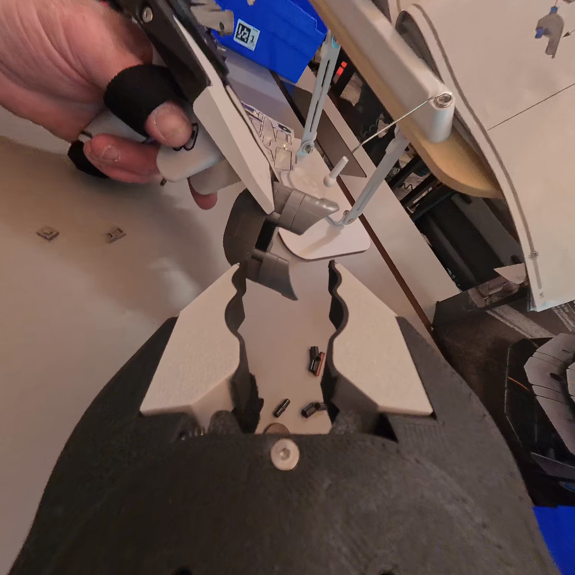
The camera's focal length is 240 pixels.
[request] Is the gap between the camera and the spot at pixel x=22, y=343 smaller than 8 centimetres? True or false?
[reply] False.
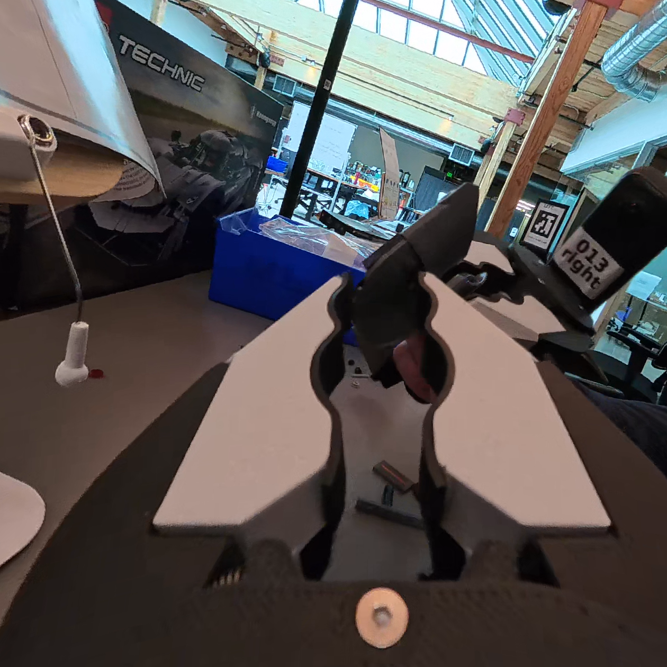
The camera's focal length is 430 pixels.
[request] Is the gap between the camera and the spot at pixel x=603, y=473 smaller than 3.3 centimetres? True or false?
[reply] False.
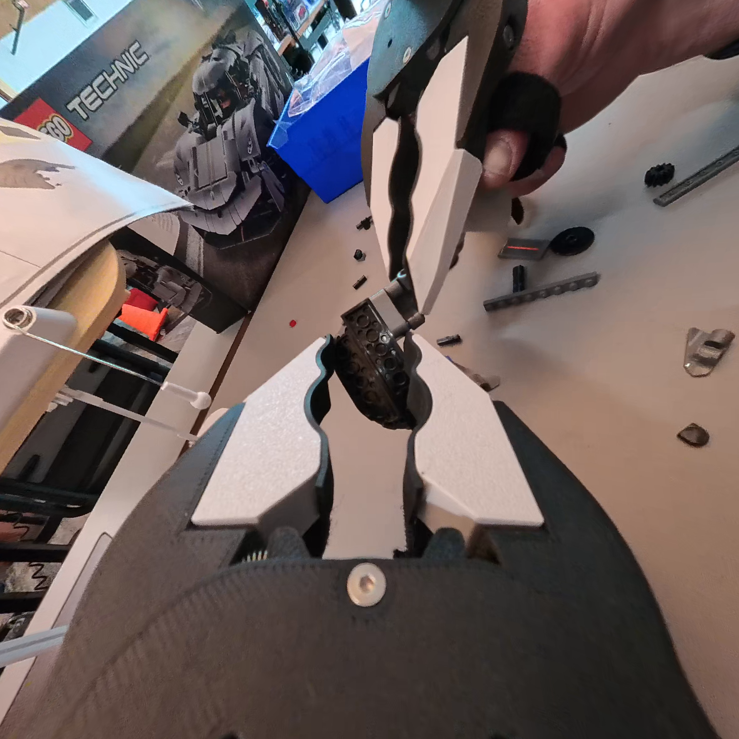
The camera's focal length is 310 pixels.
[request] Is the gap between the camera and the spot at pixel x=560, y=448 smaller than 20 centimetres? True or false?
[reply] True.
